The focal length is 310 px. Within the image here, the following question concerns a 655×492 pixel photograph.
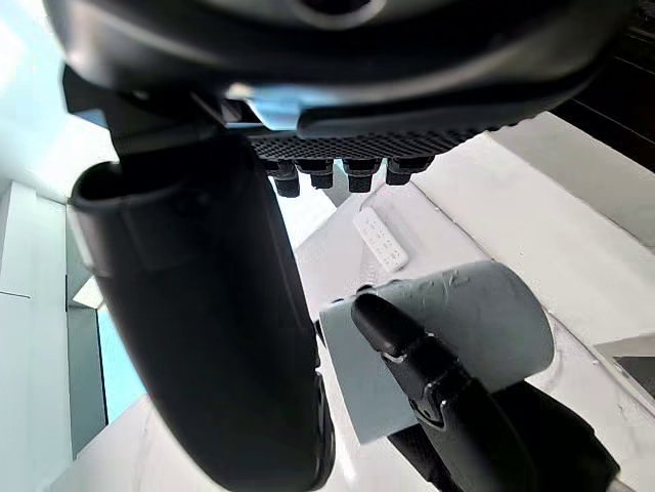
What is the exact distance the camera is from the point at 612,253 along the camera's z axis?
0.263m

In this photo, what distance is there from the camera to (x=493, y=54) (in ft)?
0.144

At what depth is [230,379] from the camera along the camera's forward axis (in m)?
0.059

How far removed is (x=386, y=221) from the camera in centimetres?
91.7

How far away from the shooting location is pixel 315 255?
3.388 feet

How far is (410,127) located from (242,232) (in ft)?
0.118

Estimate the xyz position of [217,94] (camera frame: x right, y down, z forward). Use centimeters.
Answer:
(-1.8, -2.5, 4.9)

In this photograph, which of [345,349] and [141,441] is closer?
[345,349]

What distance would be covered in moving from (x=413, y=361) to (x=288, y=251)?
0.083 metres

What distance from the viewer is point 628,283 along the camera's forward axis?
0.281 m

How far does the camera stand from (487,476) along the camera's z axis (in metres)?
0.111

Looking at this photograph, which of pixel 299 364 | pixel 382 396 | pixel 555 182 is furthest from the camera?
pixel 555 182

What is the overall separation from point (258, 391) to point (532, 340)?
147 mm

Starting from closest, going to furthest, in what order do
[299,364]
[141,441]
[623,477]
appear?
[299,364], [623,477], [141,441]

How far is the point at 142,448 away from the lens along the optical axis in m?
0.846

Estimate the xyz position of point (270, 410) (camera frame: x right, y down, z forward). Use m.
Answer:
(-0.013, 0.033, 0.065)

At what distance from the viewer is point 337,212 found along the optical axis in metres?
1.052

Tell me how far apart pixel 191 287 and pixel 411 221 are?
862 millimetres

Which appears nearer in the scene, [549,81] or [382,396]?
[549,81]

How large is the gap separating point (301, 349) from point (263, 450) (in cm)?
2.4

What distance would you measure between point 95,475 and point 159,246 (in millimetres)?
1277

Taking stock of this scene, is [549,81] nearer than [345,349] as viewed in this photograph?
Yes

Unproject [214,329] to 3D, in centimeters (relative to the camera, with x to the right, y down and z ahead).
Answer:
(-2.1, 1.4, 5.5)
